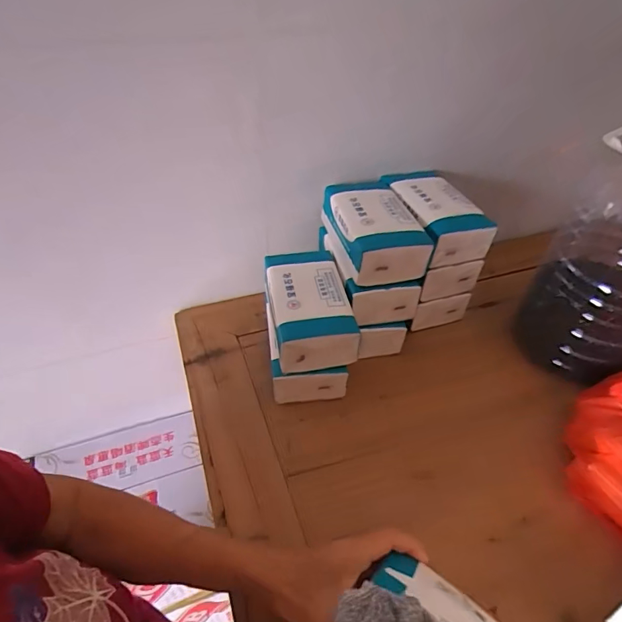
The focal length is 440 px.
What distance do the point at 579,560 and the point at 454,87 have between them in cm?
59.0

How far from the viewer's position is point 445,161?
2.655 feet

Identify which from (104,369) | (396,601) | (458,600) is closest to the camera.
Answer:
(396,601)

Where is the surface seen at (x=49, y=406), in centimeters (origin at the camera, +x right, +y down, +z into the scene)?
(-42.4, 15.5, 71.7)

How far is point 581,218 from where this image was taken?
1.937ft

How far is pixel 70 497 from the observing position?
0.38m

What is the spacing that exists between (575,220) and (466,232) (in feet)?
0.53

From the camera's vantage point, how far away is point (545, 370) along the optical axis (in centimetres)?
59.5

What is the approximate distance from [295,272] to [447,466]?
0.29 m

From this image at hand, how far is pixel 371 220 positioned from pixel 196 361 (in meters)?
0.29

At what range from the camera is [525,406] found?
547 millimetres

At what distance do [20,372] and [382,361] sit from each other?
54.1cm

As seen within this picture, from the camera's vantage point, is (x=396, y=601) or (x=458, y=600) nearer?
(x=396, y=601)

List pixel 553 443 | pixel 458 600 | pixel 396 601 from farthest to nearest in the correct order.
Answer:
pixel 553 443
pixel 458 600
pixel 396 601

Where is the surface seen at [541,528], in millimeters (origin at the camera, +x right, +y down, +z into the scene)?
(233, 220, 447)

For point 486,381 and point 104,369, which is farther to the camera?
point 104,369

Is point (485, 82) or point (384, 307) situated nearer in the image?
point (384, 307)

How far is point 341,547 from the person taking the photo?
1.197 feet

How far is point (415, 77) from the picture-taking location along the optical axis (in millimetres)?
578

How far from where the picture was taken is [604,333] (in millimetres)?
545

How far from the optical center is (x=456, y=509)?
18.22 inches

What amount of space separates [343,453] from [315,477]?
0.04 m

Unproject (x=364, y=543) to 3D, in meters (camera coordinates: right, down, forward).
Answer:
(0.044, 0.193, 0.367)
